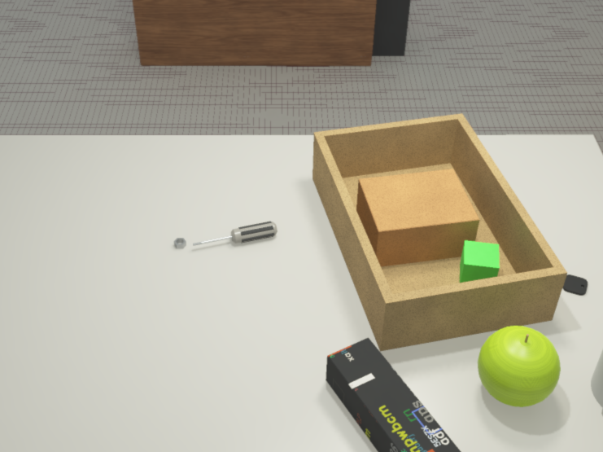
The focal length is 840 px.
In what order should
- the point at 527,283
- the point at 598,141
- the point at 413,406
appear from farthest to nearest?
the point at 598,141
the point at 527,283
the point at 413,406

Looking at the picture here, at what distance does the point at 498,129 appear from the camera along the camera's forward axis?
2.429 metres

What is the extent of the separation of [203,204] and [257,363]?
0.266 meters

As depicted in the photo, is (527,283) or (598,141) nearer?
(527,283)

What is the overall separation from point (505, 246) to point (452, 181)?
0.101 metres

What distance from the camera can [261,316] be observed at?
3.051 ft

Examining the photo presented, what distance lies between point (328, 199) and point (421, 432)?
353 mm

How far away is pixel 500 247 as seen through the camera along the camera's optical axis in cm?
101.3

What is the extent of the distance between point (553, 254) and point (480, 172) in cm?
17.7

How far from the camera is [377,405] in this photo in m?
0.794

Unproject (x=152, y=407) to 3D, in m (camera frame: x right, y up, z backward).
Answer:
(-0.148, -0.181, -0.838)

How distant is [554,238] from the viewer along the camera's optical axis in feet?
3.387

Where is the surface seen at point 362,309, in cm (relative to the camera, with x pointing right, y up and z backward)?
(6.8, -9.4, -93.9)

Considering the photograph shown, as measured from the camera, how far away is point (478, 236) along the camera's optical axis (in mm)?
1028

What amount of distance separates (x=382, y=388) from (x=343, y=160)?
1.219ft

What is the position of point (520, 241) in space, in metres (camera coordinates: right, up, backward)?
(0.250, -0.018, -0.958)

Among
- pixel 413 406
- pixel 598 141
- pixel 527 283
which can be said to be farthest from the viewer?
pixel 598 141

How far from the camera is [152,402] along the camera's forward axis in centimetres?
84.2

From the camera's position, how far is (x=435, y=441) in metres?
0.765

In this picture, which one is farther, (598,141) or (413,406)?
(598,141)

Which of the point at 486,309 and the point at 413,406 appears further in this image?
the point at 486,309

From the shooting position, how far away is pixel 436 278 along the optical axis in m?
0.974

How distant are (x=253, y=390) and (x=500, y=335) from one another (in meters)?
0.253
